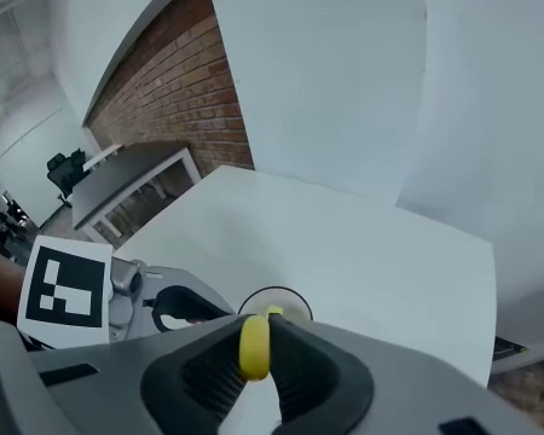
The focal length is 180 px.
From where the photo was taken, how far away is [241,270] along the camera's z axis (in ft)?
1.06

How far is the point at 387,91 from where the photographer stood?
23.6 cm

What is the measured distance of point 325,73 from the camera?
0.28 metres

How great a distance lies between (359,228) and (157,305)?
1.143 feet

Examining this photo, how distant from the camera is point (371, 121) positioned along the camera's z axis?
11.28 inches

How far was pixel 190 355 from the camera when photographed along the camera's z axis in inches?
2.25

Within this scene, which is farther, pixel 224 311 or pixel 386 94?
pixel 386 94

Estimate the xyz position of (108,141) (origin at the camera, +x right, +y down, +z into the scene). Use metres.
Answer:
(-2.844, -1.358, 2.408)

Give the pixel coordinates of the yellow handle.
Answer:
[256,347]

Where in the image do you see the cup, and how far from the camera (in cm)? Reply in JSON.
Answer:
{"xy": [275, 300], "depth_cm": 18.4}

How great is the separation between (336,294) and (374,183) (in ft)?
0.81

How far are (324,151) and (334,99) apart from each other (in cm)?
11.5

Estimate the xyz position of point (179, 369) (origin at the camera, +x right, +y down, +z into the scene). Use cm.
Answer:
(-3.2, 5.3, 4.8)

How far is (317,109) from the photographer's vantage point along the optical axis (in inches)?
13.14

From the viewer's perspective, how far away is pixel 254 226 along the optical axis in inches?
15.63

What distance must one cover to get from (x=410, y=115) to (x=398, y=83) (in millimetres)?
54

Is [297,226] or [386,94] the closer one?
[386,94]

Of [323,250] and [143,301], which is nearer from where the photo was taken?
[143,301]

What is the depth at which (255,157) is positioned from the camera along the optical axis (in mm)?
542
